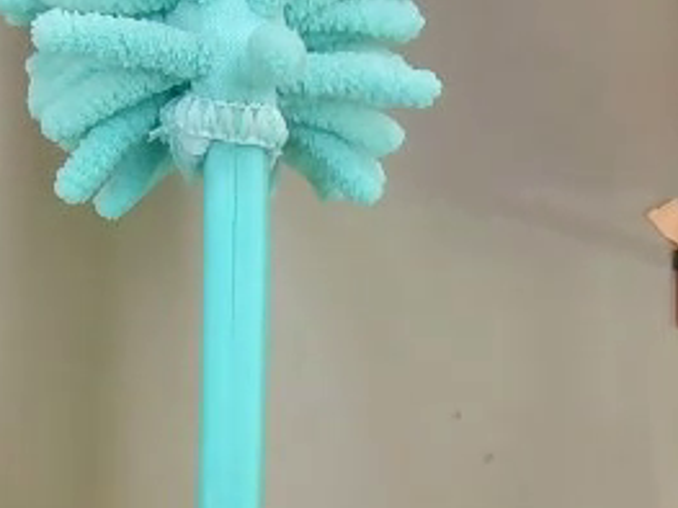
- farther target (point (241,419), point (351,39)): Point (351,39)
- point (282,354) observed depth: 397 mm
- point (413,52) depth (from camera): 415 mm
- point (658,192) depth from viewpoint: 428 mm
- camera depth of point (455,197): 413 mm
